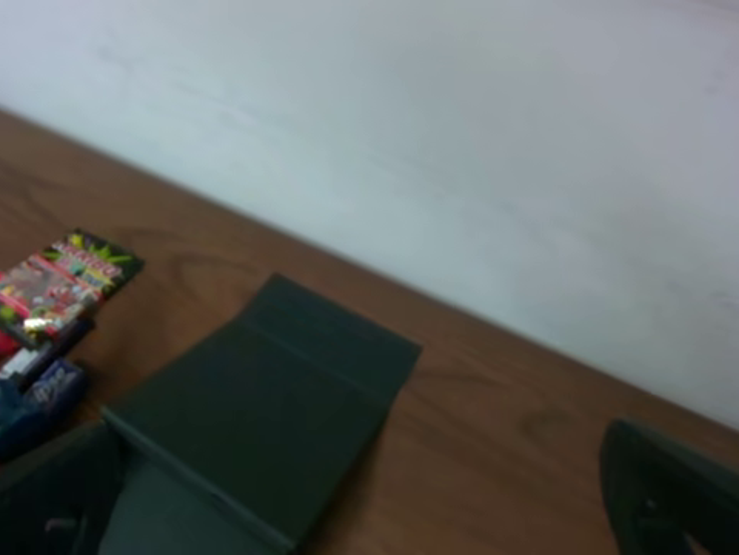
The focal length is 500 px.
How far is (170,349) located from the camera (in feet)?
1.77

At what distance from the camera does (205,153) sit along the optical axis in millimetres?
644

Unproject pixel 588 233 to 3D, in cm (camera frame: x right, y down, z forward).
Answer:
(19.8, -4.0, 45.8)

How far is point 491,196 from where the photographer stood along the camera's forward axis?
0.48m

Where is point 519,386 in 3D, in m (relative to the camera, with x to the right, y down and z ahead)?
(0.158, 0.115, 0.534)

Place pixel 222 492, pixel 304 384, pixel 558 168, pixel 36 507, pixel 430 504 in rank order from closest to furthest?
pixel 36 507, pixel 222 492, pixel 558 168, pixel 430 504, pixel 304 384

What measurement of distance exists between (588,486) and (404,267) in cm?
29.8

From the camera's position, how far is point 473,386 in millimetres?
531

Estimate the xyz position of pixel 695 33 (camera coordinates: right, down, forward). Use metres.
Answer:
(0.207, -0.156, 0.322)

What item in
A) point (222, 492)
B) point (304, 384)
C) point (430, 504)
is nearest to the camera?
point (222, 492)

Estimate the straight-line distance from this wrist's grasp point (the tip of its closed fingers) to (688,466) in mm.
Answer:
55

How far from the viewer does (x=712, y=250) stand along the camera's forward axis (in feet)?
1.36

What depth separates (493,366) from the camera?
54.6cm

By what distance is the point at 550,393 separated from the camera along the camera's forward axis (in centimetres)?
53.1

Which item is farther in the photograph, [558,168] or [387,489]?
[387,489]

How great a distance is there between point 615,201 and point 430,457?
286 mm

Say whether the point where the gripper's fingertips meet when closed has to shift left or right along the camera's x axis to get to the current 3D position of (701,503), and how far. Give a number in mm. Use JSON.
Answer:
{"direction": "right", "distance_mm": 48}

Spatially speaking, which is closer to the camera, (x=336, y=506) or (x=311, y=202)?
(x=336, y=506)

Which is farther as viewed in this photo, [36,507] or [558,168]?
[558,168]

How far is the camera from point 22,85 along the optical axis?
29.26 inches

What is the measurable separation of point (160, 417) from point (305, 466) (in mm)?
132

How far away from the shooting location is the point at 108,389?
50.9 centimetres

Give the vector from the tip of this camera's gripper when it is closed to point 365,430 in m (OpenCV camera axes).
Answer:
(0.000, 0.112, 0.383)

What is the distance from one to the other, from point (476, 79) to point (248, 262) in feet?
1.13

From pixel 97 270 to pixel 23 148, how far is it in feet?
0.98

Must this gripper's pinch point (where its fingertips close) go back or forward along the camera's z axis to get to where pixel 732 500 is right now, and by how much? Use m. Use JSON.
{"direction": "back", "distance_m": 0.030}

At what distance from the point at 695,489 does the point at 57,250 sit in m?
0.68
